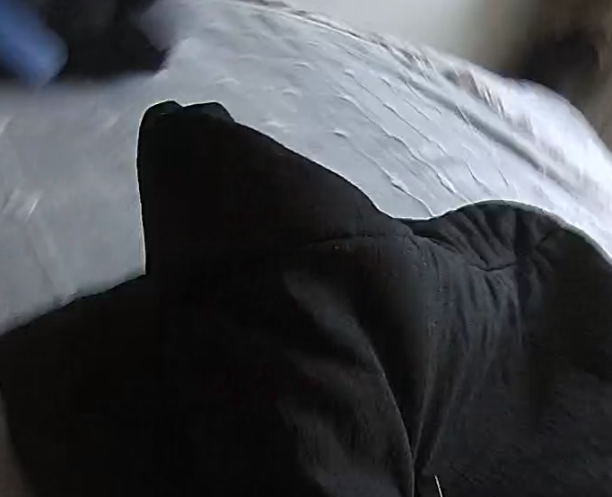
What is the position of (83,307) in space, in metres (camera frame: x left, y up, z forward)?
(0.065, -0.015, 0.151)

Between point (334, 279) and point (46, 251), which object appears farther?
point (46, 251)

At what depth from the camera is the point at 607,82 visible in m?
2.03

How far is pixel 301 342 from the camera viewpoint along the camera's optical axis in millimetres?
106

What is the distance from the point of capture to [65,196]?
0.21 m

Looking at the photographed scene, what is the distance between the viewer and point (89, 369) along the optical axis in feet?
0.46

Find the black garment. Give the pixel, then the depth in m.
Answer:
(459, 390), 0.141 m

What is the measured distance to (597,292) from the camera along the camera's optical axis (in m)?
0.19

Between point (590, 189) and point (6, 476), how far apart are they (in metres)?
0.81

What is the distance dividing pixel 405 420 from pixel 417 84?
0.64 metres

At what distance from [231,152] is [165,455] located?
0.07 metres

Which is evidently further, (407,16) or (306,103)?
(407,16)

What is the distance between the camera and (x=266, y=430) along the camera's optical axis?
0.10m

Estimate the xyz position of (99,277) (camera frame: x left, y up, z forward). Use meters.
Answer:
(0.073, -0.008, 0.185)

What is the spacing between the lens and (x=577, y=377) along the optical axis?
0.17 meters

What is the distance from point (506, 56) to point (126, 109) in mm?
2279

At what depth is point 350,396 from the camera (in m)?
0.10

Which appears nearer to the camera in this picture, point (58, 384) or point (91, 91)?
point (58, 384)
